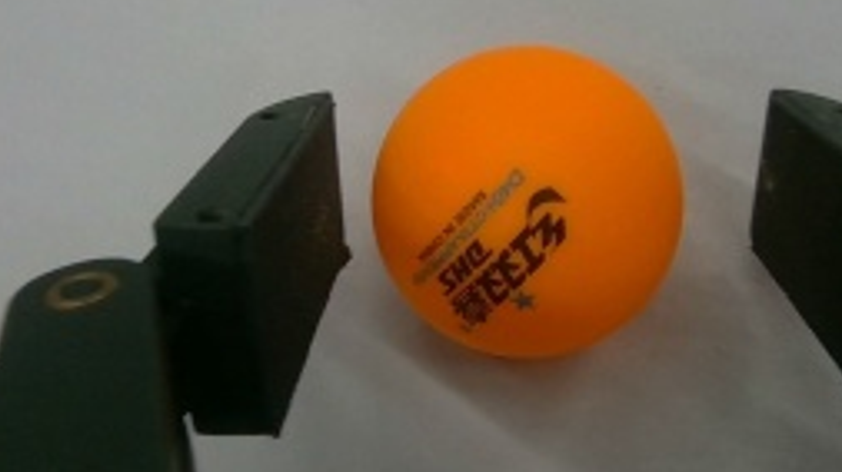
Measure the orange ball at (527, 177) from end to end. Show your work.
True size ≈ 3.7 cm
Endpoints: (527, 48), (527, 357)
Apparent size = 357 − 48 = 309 px
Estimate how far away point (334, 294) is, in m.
0.11
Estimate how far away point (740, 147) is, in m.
0.12
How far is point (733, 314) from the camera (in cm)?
10.7
